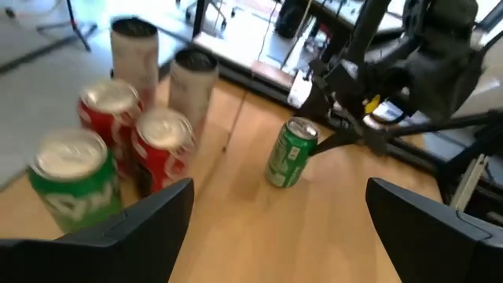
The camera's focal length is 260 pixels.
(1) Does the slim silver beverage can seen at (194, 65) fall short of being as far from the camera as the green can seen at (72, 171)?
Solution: no
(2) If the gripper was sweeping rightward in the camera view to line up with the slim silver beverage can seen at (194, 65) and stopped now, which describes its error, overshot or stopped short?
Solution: overshot
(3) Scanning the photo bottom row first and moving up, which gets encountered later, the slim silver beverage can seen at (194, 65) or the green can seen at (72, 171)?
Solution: the slim silver beverage can
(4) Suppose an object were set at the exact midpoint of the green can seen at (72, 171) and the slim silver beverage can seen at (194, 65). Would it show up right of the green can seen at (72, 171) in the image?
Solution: yes
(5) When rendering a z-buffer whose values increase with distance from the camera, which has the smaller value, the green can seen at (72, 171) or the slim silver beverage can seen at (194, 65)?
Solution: the green can
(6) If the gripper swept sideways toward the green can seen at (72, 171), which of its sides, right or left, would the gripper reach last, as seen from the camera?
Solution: left
